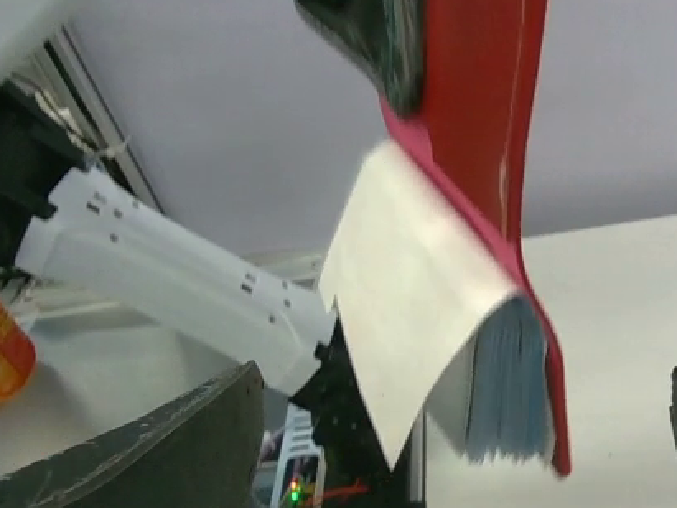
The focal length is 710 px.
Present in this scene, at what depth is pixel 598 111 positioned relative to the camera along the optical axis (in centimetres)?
71.1

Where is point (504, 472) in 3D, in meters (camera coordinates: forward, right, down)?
(0.550, 0.133, 0.175)

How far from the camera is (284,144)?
0.789 metres

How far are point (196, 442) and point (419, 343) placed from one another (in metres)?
0.084

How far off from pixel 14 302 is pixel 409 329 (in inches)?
32.96

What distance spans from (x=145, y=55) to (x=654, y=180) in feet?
1.780

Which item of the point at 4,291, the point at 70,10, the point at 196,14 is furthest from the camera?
the point at 4,291

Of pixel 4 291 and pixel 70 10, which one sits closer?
pixel 70 10

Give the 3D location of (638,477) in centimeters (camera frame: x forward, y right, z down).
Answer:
(50.8, 22.9, 17.2)

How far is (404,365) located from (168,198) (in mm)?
697

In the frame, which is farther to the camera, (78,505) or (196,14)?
(196,14)

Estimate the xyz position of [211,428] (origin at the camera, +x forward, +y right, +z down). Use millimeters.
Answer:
(124, -21, 29)

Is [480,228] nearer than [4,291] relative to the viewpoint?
Yes

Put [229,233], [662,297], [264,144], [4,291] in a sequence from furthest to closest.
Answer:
[4,291]
[229,233]
[264,144]
[662,297]

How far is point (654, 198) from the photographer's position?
764 millimetres

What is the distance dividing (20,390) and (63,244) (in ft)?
1.352

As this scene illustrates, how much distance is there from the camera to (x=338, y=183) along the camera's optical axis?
0.811 metres

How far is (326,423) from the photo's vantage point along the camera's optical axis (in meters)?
0.516

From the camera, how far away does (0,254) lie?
0.455 m

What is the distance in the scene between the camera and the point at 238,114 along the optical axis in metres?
0.774

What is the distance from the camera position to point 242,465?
0.453 feet

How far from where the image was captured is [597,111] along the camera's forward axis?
2.334 feet

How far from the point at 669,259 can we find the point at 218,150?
489 millimetres
